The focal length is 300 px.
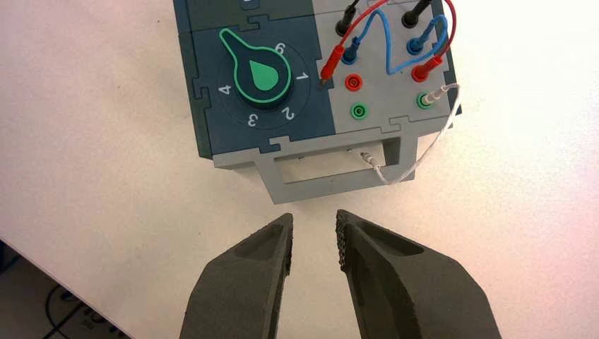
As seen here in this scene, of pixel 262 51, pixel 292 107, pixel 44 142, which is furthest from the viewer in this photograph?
pixel 44 142

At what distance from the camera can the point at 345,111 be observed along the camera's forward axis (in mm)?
239

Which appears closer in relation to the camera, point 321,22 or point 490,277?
point 321,22

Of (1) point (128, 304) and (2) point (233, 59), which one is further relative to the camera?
(1) point (128, 304)

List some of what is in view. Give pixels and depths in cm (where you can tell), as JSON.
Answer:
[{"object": "empty red socket", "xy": [354, 82], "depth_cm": 23.9}, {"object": "red wire", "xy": [454, 20]}, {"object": "white wire", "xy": [442, 135]}, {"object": "green knob", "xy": [263, 73], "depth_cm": 21.5}, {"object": "blue wire", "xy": [388, 45]}, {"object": "handle", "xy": [332, 179], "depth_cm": 23.6}]

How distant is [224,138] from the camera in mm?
232

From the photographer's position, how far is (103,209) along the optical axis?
1.009 ft

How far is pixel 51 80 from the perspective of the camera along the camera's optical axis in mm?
307

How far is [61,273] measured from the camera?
30.4 centimetres

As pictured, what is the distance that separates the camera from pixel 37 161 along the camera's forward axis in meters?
0.305

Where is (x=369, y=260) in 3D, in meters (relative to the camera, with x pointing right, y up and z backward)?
(0.023, -0.029, -0.094)

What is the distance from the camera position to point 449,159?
1.092ft

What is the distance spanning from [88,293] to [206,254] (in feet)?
0.412

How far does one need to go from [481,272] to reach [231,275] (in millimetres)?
349

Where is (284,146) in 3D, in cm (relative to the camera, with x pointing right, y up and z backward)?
(-1.1, 1.7, -23.5)

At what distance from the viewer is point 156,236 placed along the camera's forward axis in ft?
1.017

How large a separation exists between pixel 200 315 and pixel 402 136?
212mm

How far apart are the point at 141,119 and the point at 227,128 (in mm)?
136
